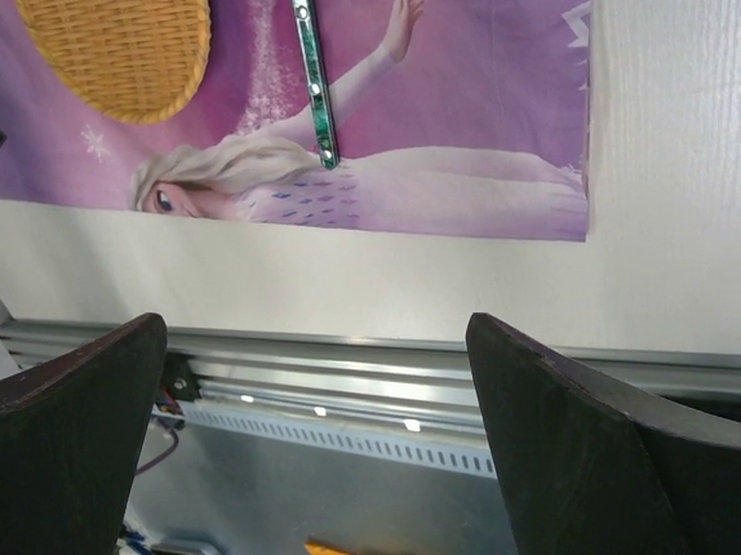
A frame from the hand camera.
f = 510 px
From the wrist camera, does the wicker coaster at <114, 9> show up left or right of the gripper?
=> left
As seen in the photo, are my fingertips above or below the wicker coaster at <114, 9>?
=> below
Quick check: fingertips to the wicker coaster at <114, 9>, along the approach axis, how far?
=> 28.6 cm
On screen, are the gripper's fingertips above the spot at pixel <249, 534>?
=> yes
